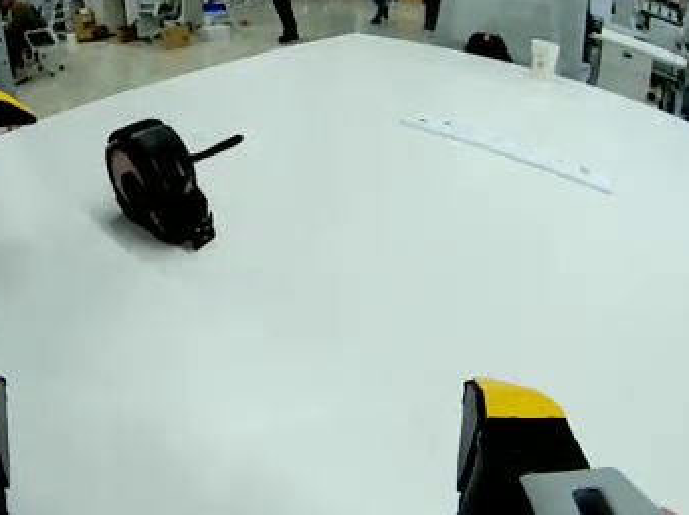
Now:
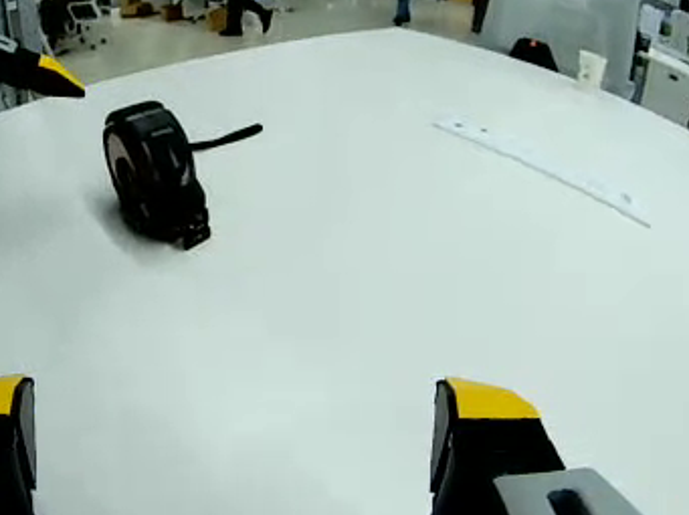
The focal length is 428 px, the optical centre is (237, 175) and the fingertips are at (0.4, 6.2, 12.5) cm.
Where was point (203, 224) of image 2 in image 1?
[209, 227]
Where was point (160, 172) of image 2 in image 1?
[168, 182]
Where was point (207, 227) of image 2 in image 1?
[212, 229]
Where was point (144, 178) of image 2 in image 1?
[153, 189]
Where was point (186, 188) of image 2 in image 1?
[189, 196]
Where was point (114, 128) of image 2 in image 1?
[119, 145]
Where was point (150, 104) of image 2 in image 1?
[149, 121]
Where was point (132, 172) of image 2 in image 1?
[140, 184]
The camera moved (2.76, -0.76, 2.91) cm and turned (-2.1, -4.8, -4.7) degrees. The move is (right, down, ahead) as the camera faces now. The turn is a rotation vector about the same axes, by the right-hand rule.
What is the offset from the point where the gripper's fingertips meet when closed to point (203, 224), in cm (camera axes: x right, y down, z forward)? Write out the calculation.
Match in image 1: (209, 227)
Lens distortion: small
Without the rotation = (209, 227) rotated by (2.1, 4.8, 4.7) degrees = (241, 210)
Disparity in x = 241 - 203 = 38 px
Pixels from centre = 241 - 237 = 4 px
Depth = (focal length * move right - pixels from centre * move ahead) / disparity = (428 * 2.76 - 4 * 2.91) / 38 = (1181.28 - 11.64) / 38 = 1169.64 / 38 = 30.8 cm
Right of the camera = (x - centre x) * depth / focal length = (203 - 237) * 30.8 / 428 = -2.4 cm
Down from the camera = (y - centre y) * depth / focal length = (224 - 175) * 30.8 / 428 = 3.5 cm
Offset = (right, down, depth) - fingertips = (-2.4, 3.5, 30.8) - (0.4, 6.2, 12.5) = (-2.8, -2.7, 18.3) cm
Between the fingers? no
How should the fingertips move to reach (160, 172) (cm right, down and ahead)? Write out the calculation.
Match in image 1: (168, 182)
Lens distortion: small
Without the rotation = (168, 182) rotated by (2.1, 4.8, 4.7) degrees = (205, 162)
Disparity in x = 205 - 160 = 45 px
Pixels from centre = 205 - 237 = -32 px
Depth = (focal length * move right - pixels from centre * move ahead) / disparity = (428 * 2.76 - (-32) * 2.91) / 45 = (1181.28 - (-93.12)) / 45 = 1274.4 / 45 = 28.3 cm
Right of the camera = (x - centre x) * depth / focal length = (160 - 237) * 28.3 / 428 = -5.1 cm
Down from the camera = (y - centre y) * depth / focal length = (172 - 175) * 28.3 / 428 = -0.2 cm
Offset = (right, down, depth) - fingertips = (-5.1, -0.2, 28.3) - (0.4, 6.2, 12.5) = (-5.5, -6.4, 15.8) cm
Between the fingers? no
